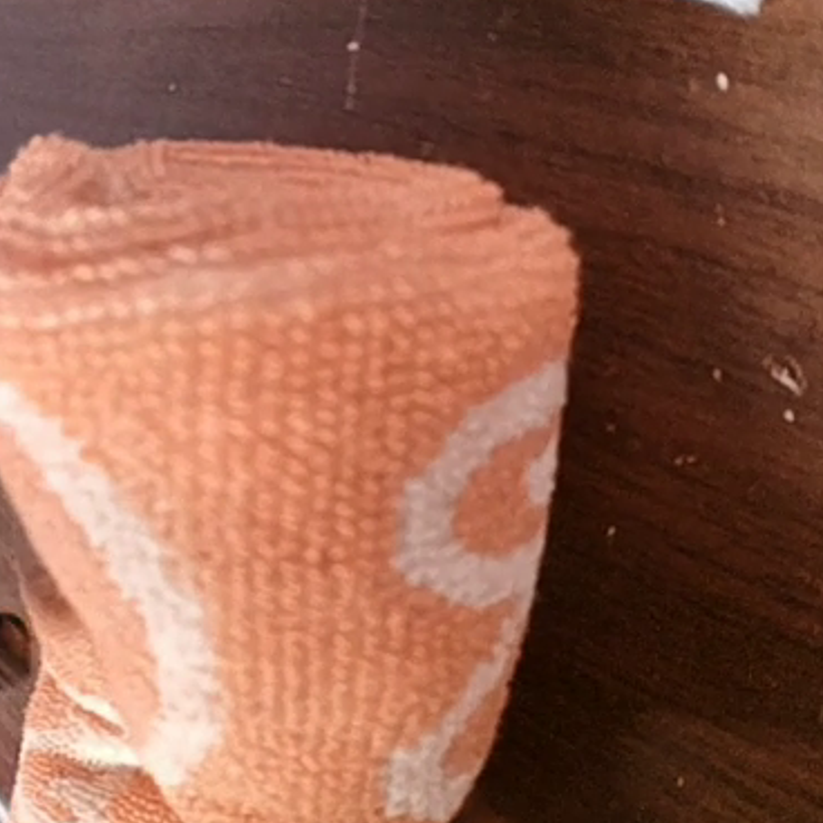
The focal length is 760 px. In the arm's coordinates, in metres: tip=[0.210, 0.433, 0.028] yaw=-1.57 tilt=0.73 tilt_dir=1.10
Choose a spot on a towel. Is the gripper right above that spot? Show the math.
Towel: at (265, 372)
Going straight down, the gripper lands at: (382, 710)
Gap right in the image ≈ 0.024 m, after correcting for the viewing angle (in raw pixels, the point is left of the landing spot)
Gap up in the image ≈ 0.058 m
Image right, in the arm's axes = (cos(yaw), sin(yaw)) = (cos(-1.57), sin(-1.57)) = (0.001, -1.000)
Image up, in the arm's axes = (-sin(yaw), cos(yaw)) = (1.000, 0.001)
Move = gap right · image right + gap up · image up = 0.024 · (0.001, -1.000) + 0.058 · (1.000, 0.001) = (0.058, -0.024) m
New position = tip + move = (0.210, 0.433) + (0.058, -0.024) = (0.268, 0.409) m
Distance to move = √(0.058² + (-0.024)²) = 0.063 m
Lined up (within 0.02 m)? 0.063 ≥ 0.02, so no
